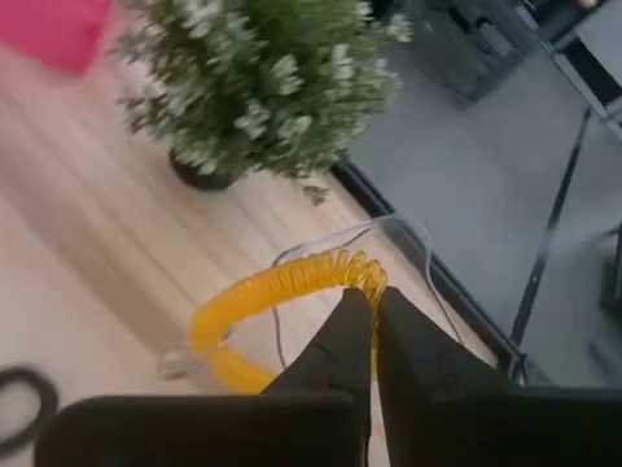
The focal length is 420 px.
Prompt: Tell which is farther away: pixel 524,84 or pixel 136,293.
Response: Pixel 524,84.

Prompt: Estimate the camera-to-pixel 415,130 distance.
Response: 2.28 meters.

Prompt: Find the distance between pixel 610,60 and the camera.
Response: 3.82 meters.

